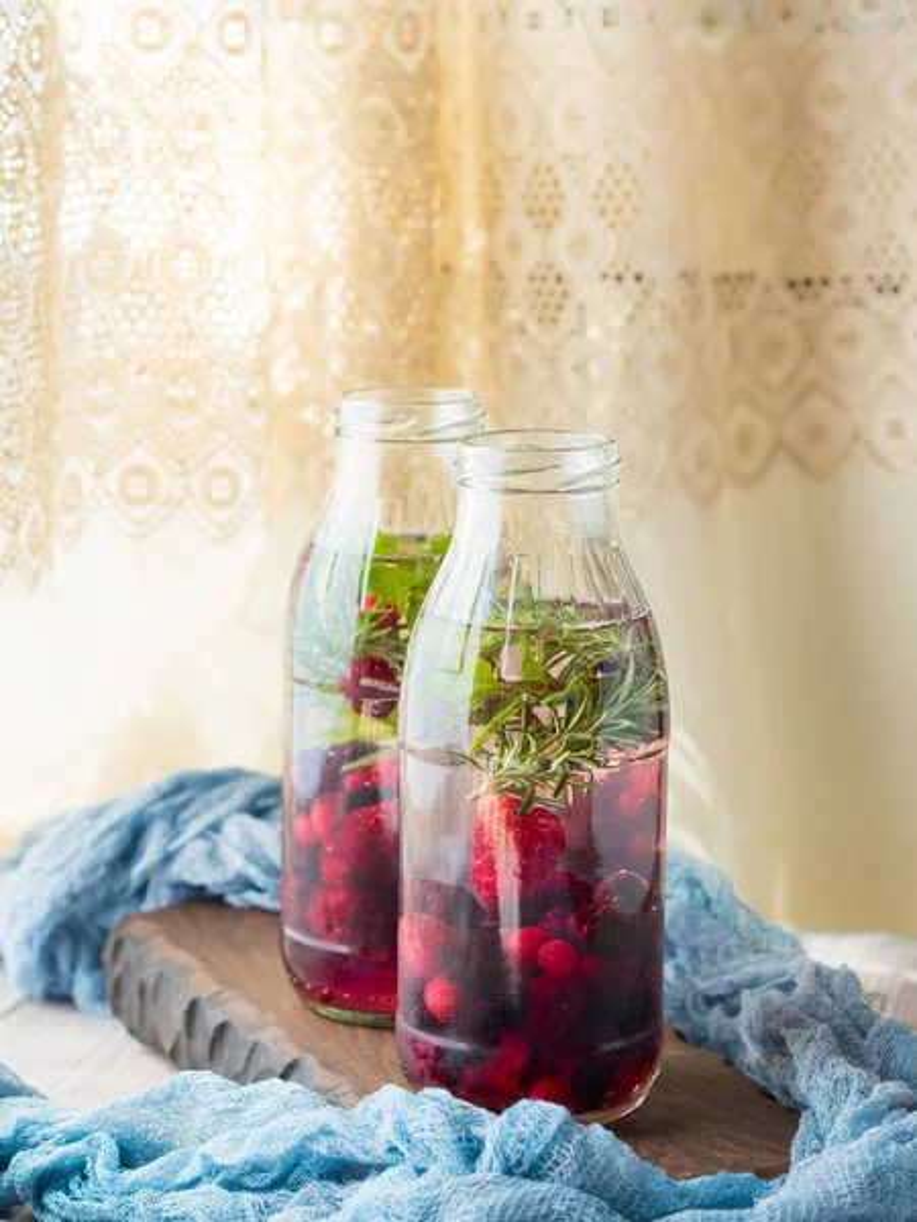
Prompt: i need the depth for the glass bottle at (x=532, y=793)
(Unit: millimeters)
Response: 911 mm

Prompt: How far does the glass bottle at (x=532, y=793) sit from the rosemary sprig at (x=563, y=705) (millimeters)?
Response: 28 mm

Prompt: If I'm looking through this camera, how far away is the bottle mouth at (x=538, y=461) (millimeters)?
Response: 920 mm

